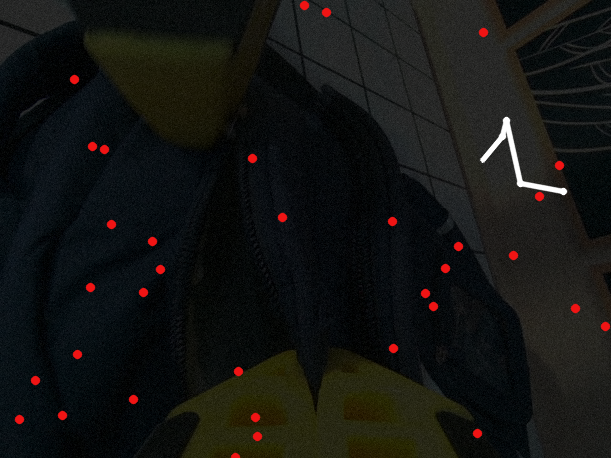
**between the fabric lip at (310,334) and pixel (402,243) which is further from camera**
Pixel (402,243)

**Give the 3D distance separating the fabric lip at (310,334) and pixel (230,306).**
0.036 m

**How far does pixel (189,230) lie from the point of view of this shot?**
0.102 m

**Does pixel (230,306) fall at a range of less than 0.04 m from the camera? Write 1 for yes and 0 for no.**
0

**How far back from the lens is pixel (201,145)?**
0.116 m

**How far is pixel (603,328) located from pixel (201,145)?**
0.532 m

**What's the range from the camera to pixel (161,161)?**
0.110 m

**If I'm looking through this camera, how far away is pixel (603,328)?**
0.448 m

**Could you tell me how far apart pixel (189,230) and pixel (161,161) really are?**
0.024 m

